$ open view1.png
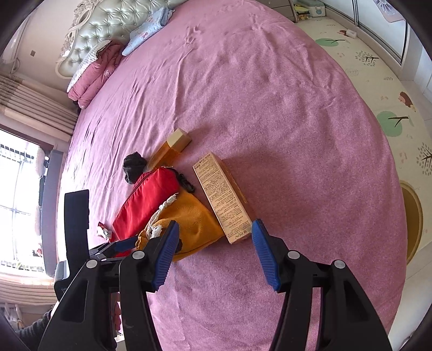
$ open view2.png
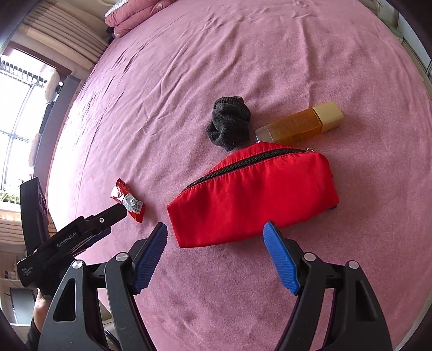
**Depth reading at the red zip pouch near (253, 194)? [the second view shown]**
About 16.2 centimetres

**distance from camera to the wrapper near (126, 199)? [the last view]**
About 26.8 centimetres

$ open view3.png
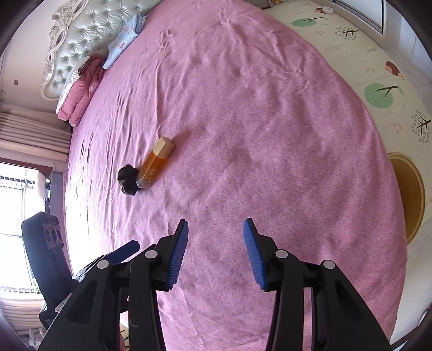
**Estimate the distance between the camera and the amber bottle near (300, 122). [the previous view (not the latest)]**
About 16.9 centimetres

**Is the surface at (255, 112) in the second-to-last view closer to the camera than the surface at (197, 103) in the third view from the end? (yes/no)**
Yes

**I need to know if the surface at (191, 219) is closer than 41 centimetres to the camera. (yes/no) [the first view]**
Yes

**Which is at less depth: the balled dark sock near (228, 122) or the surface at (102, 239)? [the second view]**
The balled dark sock near (228, 122)

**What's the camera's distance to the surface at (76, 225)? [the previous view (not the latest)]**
About 10.5 centimetres

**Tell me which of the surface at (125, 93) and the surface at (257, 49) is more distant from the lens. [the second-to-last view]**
The surface at (125, 93)

